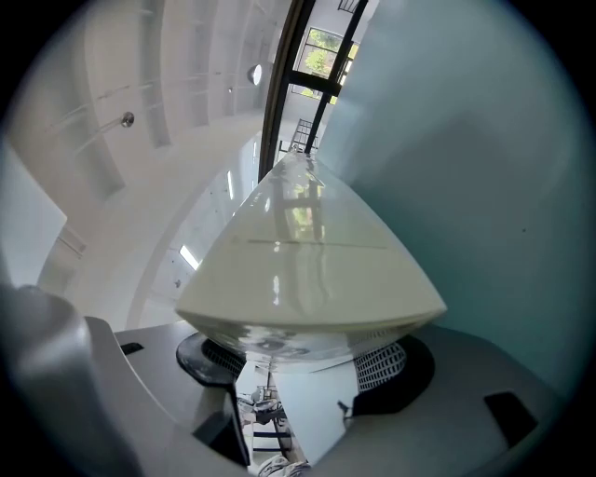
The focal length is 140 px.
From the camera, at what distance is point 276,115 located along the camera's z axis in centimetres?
47.2

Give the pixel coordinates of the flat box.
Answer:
(307, 262)

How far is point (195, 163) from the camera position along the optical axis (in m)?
1.920

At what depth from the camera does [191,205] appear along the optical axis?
1621 mm

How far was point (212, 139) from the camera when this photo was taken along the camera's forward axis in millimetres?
2438

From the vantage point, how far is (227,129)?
111.30 inches

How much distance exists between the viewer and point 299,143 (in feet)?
11.951

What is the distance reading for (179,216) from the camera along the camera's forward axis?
4.631 feet

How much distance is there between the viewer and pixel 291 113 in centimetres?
411.8

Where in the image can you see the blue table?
(484,141)
